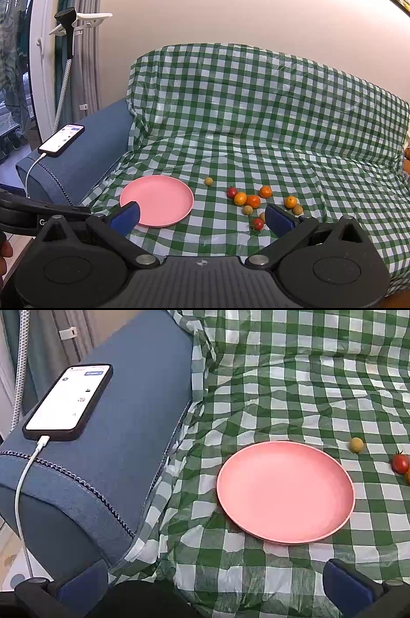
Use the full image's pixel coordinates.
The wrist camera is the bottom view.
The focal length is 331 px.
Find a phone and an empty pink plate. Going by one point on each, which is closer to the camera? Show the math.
Phone: pixel (69, 402), depth ≈ 38.0 cm
Empty pink plate: pixel (284, 491), depth ≈ 49.0 cm
Comparison: 38.0 < 49.0
Answer: phone
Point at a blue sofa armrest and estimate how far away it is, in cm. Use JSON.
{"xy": [102, 459], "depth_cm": 35.9}
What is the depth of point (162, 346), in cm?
55.8
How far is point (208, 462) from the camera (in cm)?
54.2
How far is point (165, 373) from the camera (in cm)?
52.3
